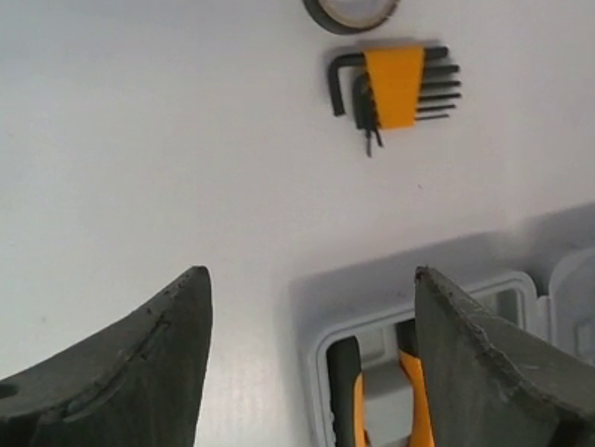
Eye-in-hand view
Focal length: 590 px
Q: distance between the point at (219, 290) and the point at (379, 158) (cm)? 9.4 cm
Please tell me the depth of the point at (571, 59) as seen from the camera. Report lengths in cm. 29.1 cm
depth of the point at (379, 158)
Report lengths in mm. 268 mm
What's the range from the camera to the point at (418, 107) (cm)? 26.4 cm
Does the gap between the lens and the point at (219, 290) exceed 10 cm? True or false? true
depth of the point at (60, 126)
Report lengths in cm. 22.1 cm
